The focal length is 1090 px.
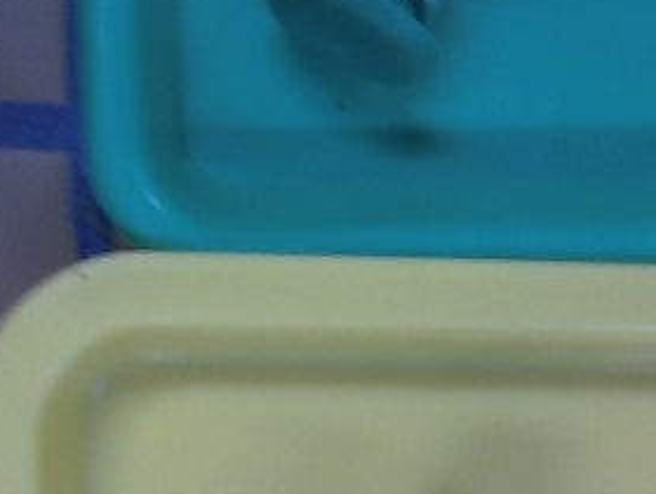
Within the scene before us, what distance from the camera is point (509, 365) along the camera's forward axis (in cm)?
24.8

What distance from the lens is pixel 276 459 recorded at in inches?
9.52

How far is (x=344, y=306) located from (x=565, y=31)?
8.6 centimetres

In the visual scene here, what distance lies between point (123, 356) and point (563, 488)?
10.9cm

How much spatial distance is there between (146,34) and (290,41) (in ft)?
0.119

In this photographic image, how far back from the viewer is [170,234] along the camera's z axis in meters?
0.212

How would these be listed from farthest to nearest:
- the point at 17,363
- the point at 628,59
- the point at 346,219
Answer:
1. the point at 628,59
2. the point at 346,219
3. the point at 17,363

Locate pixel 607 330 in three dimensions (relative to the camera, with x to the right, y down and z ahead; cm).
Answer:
(5.7, 1.7, 22.9)

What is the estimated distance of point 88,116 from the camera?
0.212 metres

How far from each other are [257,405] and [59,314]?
0.055m

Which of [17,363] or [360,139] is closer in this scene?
[17,363]

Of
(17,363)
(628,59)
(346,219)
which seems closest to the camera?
(17,363)

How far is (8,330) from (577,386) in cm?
13.0

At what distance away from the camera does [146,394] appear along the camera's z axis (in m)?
0.234

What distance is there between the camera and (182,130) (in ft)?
0.772

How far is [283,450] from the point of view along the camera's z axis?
9.53 inches

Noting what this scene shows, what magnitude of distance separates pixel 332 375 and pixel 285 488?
28mm

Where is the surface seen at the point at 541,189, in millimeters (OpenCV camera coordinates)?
(47, -12, 247)

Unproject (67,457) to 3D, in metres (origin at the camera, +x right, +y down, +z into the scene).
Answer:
(-0.054, 0.043, 0.219)

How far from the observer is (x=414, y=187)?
0.243m

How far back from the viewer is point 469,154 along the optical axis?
250 millimetres

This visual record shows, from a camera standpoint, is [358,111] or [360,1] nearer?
[360,1]

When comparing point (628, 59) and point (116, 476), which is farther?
point (628, 59)
